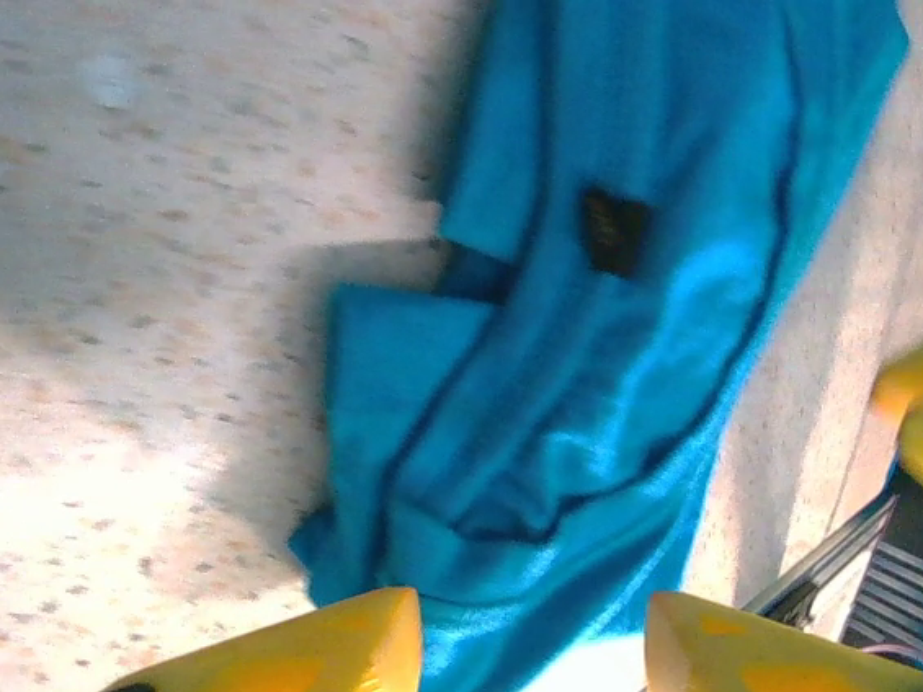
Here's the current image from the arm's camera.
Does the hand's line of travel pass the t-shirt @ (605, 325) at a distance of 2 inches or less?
Yes.
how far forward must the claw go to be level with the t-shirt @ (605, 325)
2.8 inches.
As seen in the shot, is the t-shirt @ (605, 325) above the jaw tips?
Yes.
